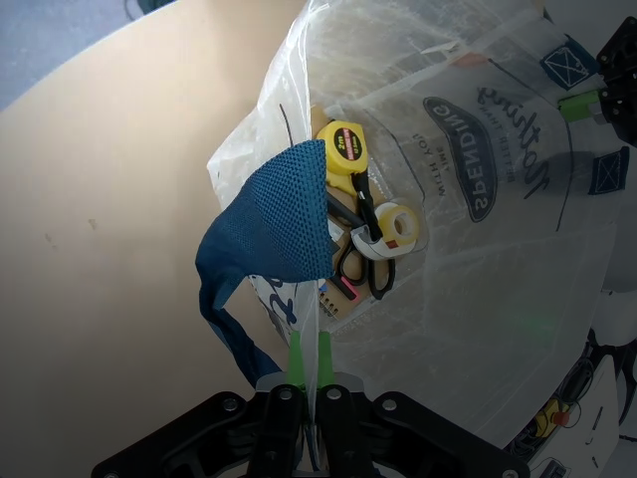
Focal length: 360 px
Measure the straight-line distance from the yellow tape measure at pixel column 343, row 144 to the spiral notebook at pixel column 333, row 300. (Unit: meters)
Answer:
That's roughly 0.12 m.
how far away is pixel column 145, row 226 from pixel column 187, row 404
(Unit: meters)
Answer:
My estimate is 0.21 m.
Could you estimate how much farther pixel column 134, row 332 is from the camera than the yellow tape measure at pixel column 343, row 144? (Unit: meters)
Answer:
Roughly 0.09 m.
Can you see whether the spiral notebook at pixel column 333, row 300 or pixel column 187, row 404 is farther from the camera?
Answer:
Pixel column 187, row 404 lies farther out.
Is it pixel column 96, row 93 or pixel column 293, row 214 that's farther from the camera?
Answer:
Pixel column 96, row 93 is more distant.
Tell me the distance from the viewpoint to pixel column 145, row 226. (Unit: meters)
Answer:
Somewhere near 0.35 m.
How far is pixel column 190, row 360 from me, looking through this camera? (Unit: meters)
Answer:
Close to 0.37 m.
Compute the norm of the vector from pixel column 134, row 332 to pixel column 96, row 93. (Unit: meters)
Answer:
About 0.28 m, straight-line.
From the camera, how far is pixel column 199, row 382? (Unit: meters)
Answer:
Estimated at 0.38 m.
